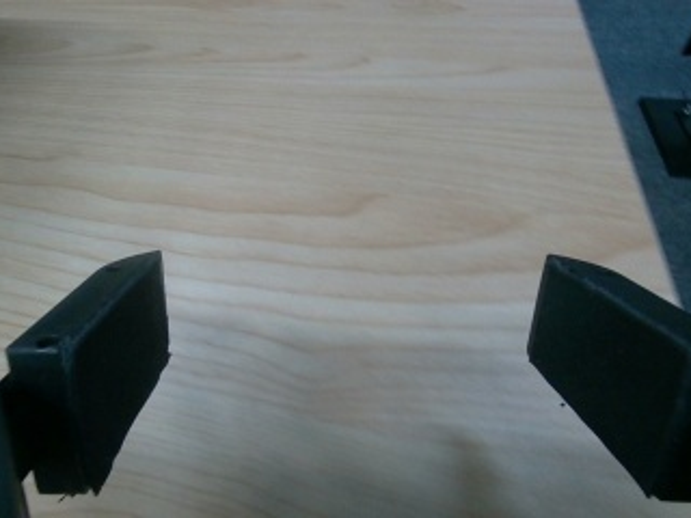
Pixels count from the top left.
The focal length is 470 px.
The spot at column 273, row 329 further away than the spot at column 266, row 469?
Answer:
yes
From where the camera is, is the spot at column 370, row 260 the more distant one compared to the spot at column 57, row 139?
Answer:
no
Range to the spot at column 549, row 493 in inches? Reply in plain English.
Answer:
The camera's distance to the spot at column 549, row 493 comes out to 4.4 inches.
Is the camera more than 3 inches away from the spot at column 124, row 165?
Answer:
yes
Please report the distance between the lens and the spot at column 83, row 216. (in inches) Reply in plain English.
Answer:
The distance from the camera to the spot at column 83, row 216 is 6.5 inches.
